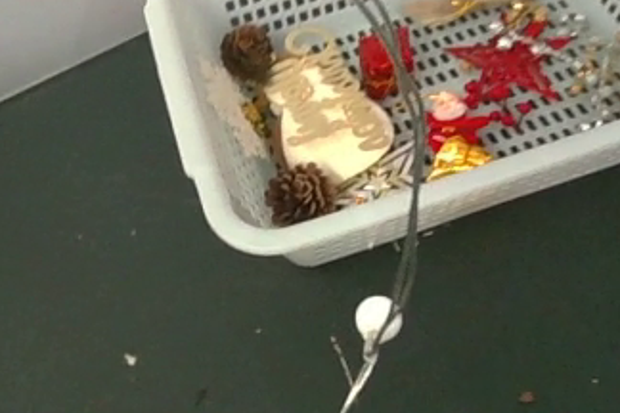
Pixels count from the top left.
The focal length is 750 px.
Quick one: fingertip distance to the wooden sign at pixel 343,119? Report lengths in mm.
Around 408 mm, I'd say.
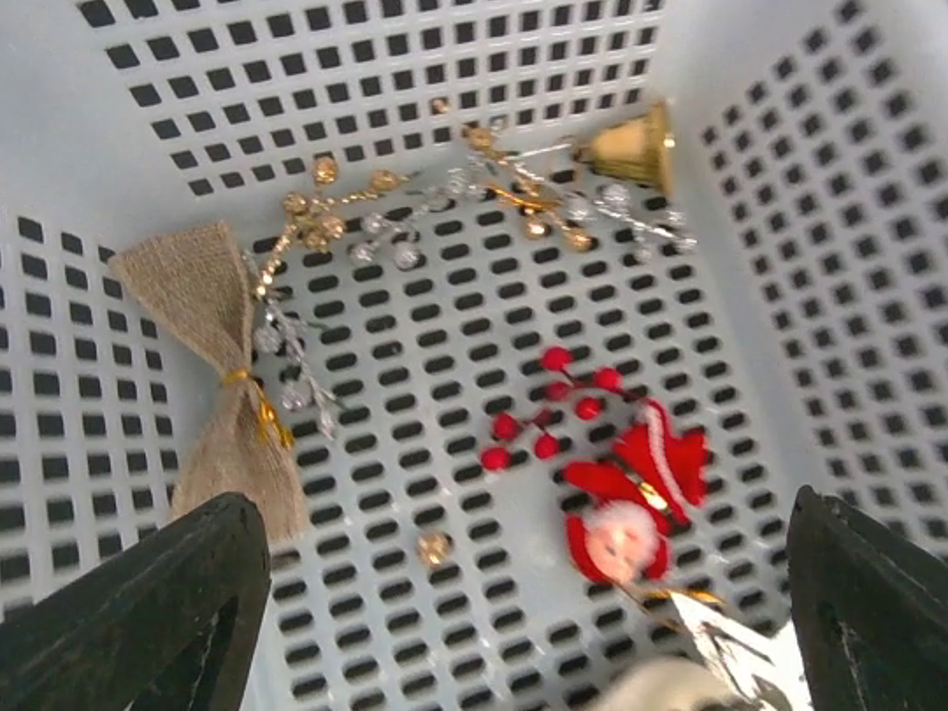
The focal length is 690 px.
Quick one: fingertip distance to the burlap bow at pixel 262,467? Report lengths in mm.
Around 144 mm, I'd say.
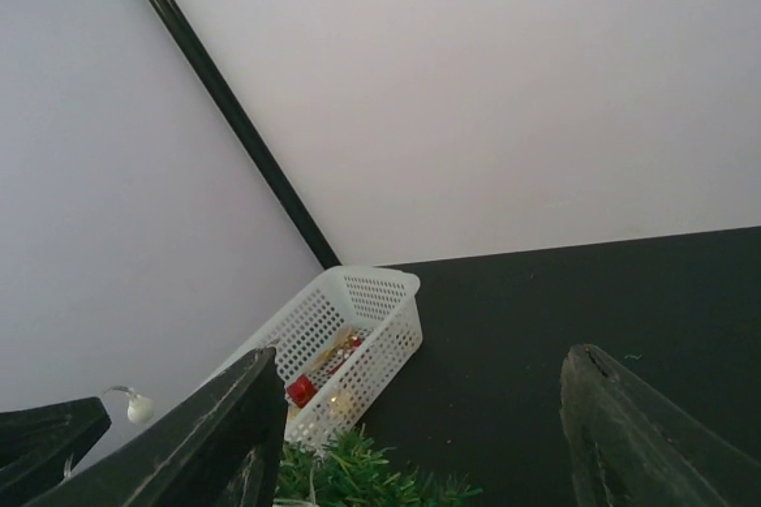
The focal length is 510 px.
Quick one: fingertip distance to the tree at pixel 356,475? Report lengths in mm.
Around 256 mm, I'd say.
